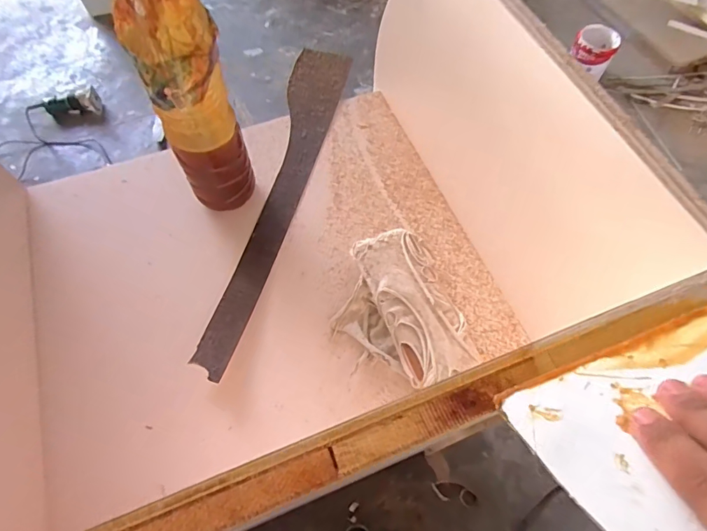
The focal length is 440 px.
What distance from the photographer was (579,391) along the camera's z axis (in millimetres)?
218

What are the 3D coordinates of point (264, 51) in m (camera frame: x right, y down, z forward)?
(-0.461, -1.104, 2.252)

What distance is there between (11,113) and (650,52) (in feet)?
10.453

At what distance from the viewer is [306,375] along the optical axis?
505 millimetres

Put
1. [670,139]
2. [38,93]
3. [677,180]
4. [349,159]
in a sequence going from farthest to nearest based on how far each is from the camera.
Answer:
1. [38,93]
2. [670,139]
3. [349,159]
4. [677,180]

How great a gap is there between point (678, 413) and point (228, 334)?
1.418 feet

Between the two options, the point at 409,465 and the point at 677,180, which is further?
the point at 409,465

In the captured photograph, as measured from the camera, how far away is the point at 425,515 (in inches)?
48.29

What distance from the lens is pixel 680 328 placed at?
23.9 cm

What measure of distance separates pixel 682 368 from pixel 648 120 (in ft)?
7.183

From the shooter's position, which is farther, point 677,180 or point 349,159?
point 349,159

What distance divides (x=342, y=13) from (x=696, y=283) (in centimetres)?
256.4

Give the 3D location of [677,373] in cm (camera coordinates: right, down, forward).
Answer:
(16.2, 5.4, 21.7)

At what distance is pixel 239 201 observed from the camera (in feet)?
1.997

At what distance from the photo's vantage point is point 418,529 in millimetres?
1216

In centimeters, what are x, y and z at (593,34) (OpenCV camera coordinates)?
(107.5, -103.1, 194.9)

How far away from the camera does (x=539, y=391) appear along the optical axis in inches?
8.73

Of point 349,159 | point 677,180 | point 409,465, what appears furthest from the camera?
point 409,465

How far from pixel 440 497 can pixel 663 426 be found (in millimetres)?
1212

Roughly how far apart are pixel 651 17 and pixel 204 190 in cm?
267.3

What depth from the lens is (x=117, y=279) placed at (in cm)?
54.6

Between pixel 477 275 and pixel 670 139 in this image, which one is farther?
pixel 670 139

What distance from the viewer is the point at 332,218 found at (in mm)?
599
